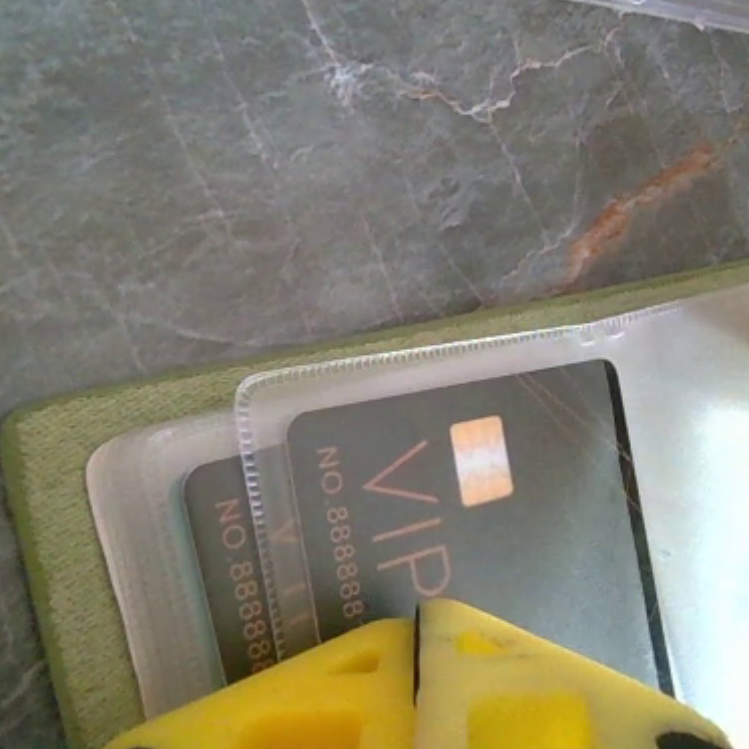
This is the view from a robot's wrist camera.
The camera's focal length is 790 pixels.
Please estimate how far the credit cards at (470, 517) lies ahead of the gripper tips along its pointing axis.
1.6 centimeters
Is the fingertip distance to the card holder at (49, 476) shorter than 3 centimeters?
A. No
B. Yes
A
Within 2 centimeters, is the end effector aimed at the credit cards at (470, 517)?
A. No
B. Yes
B
